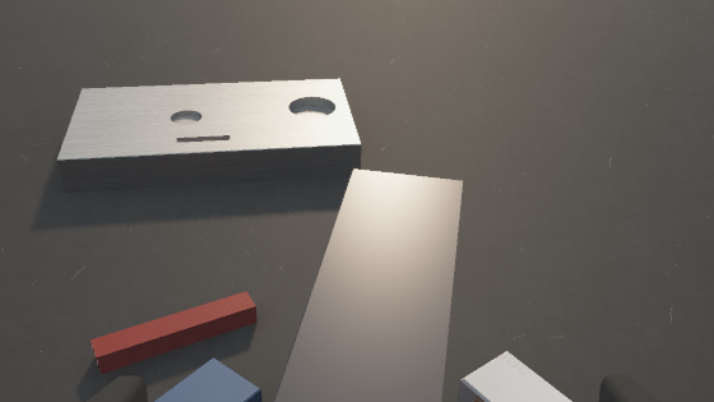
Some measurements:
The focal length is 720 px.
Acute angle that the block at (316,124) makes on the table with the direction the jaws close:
9°
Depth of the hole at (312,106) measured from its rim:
0.007 meters
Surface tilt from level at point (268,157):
90°
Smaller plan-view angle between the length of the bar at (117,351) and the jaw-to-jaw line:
29°
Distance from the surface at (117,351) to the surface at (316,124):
0.226 meters
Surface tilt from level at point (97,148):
0°
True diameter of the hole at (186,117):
0.022 meters
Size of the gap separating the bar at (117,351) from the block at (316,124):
0.127 meters
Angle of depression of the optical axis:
33°
